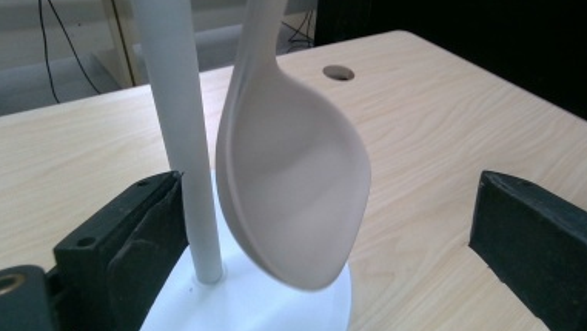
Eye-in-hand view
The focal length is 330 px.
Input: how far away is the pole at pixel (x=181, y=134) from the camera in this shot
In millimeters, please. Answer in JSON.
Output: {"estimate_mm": 145}
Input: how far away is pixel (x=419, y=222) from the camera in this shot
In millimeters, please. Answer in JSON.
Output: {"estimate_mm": 307}
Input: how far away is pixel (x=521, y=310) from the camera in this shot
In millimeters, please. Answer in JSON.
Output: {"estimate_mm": 255}
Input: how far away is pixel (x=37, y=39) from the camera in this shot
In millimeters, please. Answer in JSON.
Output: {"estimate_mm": 1030}
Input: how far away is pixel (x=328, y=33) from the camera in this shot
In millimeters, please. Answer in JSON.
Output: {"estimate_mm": 1399}
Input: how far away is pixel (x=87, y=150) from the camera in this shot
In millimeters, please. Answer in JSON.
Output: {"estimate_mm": 325}
